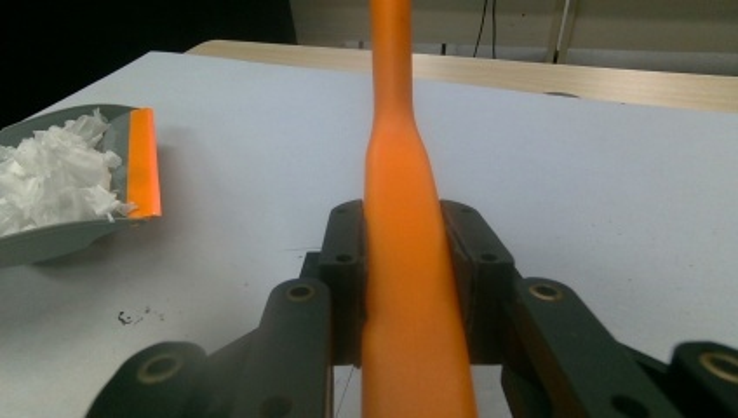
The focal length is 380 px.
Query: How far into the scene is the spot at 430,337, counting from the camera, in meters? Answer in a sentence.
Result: I'd say 0.076 m.
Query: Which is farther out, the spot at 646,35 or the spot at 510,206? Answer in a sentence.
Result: The spot at 646,35 is further away.
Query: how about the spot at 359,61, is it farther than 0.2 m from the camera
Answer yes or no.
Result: Yes
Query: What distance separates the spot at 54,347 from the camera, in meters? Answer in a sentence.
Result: I'd say 0.206 m.
